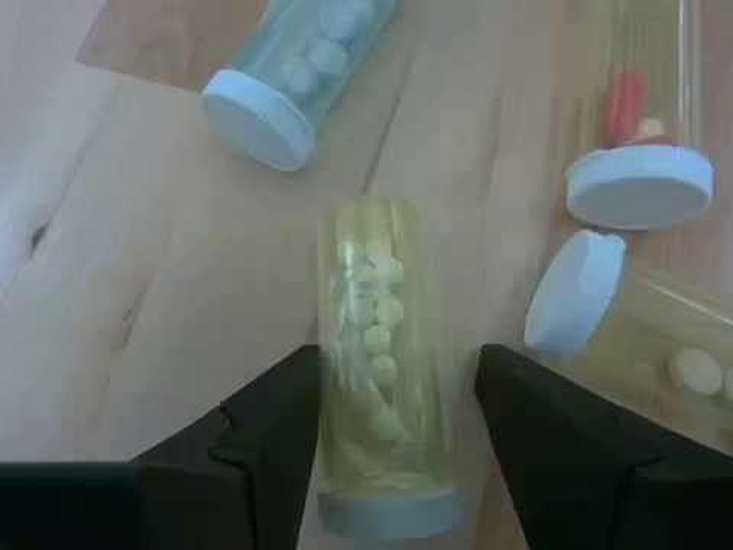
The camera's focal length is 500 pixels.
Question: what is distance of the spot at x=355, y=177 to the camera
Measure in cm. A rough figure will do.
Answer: 10 centimetres.

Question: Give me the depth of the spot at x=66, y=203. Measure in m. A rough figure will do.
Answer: 0.11 metres.

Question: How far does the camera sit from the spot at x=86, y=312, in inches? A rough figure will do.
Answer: 4 inches.

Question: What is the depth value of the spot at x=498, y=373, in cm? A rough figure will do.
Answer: 9 centimetres.

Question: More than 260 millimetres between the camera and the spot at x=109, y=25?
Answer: No.

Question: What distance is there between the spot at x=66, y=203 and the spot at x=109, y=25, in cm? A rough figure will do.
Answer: 4 centimetres.

